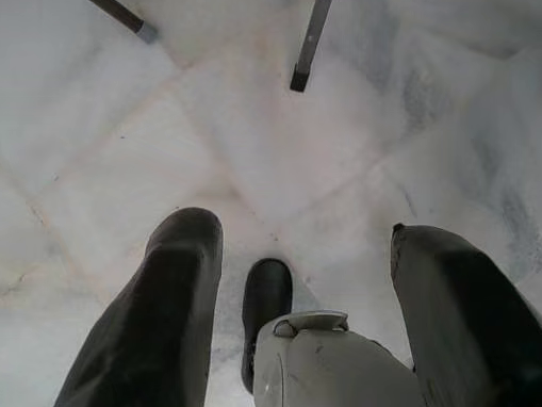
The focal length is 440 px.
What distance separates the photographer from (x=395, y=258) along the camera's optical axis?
0.10 m

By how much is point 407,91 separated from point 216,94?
0.985 ft

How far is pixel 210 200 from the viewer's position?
2.142 ft

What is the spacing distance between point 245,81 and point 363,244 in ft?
1.01

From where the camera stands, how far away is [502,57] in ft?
2.29

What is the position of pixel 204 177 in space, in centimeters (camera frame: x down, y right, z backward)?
(-4.0, -10.0, -65.2)

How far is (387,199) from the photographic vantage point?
0.68m

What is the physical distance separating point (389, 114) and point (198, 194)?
322 mm

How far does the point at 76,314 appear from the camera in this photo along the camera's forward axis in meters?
0.64

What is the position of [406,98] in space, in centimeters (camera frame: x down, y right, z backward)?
(-16.6, 21.4, -68.2)

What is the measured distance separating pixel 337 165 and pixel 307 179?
51mm

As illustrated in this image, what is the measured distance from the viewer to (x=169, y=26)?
64.7cm

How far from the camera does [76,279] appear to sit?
63.7 cm

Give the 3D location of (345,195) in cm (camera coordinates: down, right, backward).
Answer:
(-1.3, 11.5, -67.1)

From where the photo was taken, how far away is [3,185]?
0.63 metres

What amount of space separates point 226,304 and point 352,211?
23.8cm

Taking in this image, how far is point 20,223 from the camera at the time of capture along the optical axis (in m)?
0.63

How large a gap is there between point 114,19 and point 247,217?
36.0 centimetres
